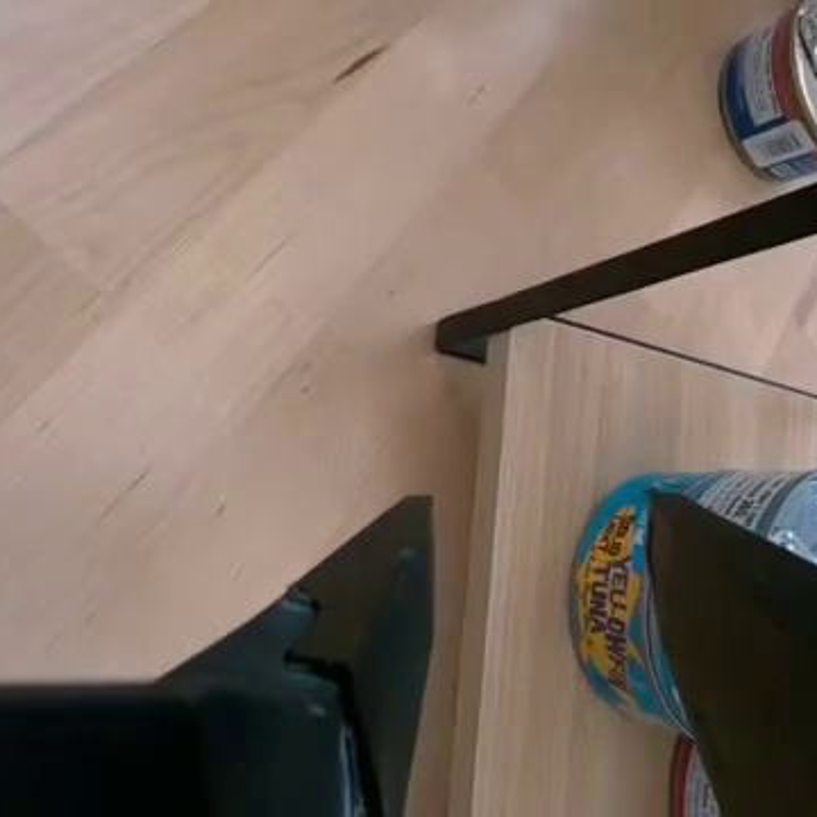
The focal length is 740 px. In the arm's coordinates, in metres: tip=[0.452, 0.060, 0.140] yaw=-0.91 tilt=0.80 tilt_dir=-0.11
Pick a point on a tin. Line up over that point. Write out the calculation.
Tin: pixel (804, 76)
Where the gripper would land: (223, 533)
Gap right in the picture ≈ 0.245 m
Gap up in the picture ≈ 0.216 m
Picture right, in the arm's axes = (cos(yaw), sin(yaw)) = (cos(-0.91), sin(-0.91)) = (0.614, -0.790)
Picture up, in the arm's axes = (-sin(yaw), cos(yaw)) = (0.790, 0.614)
Move = gap right * picture right + gap up * picture up = 0.245 * (0.614, -0.790) + 0.216 * (0.790, 0.614) = (0.321, -0.061) m
New position = tip + move = (0.452, 0.060) + (0.321, -0.061) = (0.773, -0.001) m
Distance to move = sqrt(0.321^2 + (-0.061)^2) = 0.327 m
Lined up before moving (within 0.02 m)? 0.327 >= 0.02, so no
